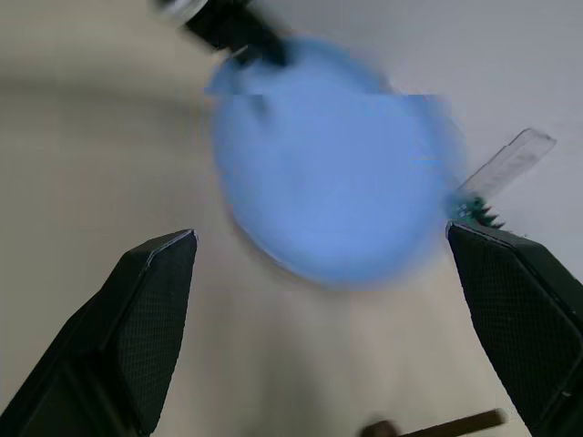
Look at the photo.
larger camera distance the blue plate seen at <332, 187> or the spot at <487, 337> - The blue plate seen at <332, 187>.
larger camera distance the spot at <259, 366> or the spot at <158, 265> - The spot at <259, 366>.
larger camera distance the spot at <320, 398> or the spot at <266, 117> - The spot at <266, 117>.
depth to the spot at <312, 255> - 28 centimeters.
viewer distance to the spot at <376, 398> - 27 centimeters.
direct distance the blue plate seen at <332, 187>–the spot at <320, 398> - 15 centimeters.
